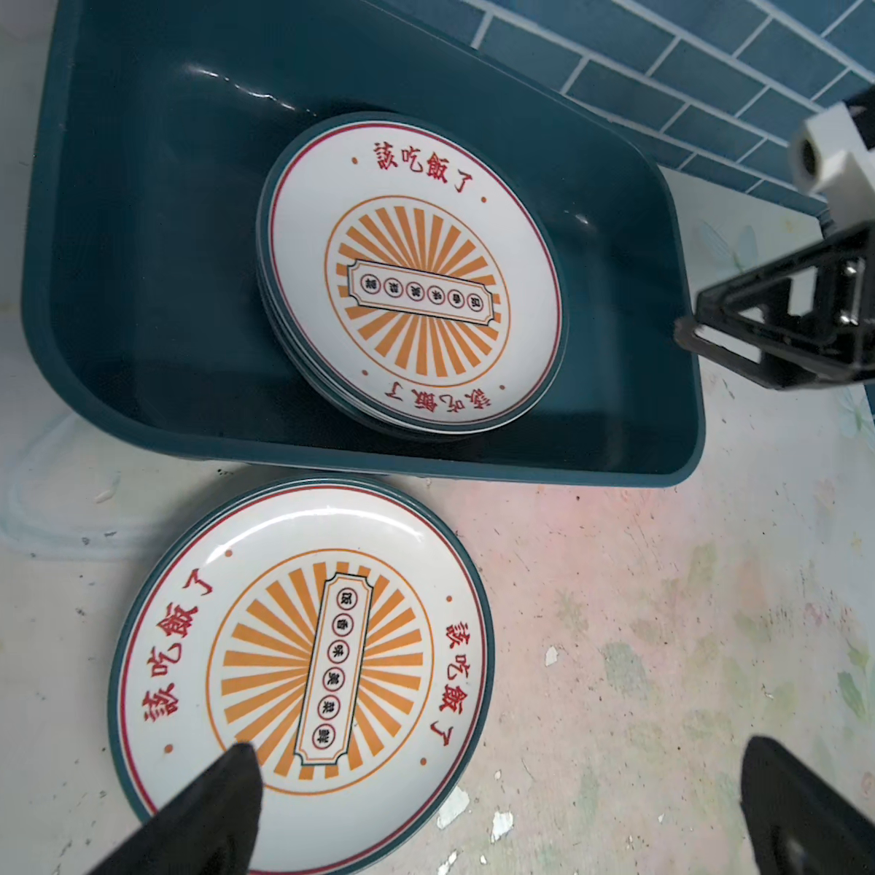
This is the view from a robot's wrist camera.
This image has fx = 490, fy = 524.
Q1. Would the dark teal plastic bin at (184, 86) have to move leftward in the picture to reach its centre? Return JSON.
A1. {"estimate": "no"}

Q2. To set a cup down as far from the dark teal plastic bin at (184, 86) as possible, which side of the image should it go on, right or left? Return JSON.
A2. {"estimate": "right"}

